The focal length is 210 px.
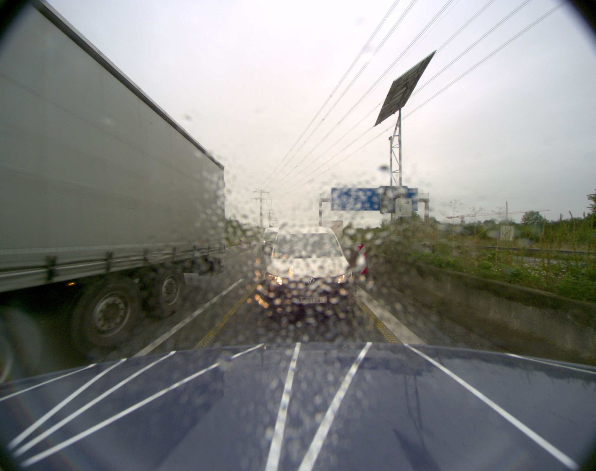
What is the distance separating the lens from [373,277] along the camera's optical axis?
731 centimetres

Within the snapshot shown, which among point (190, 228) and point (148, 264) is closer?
point (148, 264)

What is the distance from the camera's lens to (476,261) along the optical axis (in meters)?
5.14

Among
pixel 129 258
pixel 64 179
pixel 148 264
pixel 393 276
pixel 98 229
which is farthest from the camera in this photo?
pixel 393 276

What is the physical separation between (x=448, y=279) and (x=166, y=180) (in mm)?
5710

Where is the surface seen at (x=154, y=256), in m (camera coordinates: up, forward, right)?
(-0.33, 3.64, -2.52)

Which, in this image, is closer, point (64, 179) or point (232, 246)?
point (64, 179)

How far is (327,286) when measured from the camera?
138 inches

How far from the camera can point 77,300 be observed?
96.9 inches

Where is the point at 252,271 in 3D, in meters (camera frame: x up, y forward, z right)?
(-1.63, 10.32, -2.32)

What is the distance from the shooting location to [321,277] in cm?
374

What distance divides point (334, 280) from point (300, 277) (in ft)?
1.98

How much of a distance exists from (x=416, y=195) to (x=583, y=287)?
4164 cm

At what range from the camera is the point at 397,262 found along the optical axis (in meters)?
5.73

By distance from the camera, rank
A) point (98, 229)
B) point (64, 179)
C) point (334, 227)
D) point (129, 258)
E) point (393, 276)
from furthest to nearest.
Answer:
point (334, 227) > point (393, 276) > point (129, 258) > point (98, 229) > point (64, 179)

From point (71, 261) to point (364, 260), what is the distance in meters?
6.71

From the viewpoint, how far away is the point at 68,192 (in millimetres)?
2330

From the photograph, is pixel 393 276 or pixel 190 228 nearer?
pixel 190 228

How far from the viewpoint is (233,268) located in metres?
11.4

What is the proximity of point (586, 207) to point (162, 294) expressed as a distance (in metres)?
44.9

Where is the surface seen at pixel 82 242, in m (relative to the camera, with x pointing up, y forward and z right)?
(-0.05, 2.46, -2.54)

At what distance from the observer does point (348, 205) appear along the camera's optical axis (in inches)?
1520

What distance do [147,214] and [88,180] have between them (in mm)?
1025
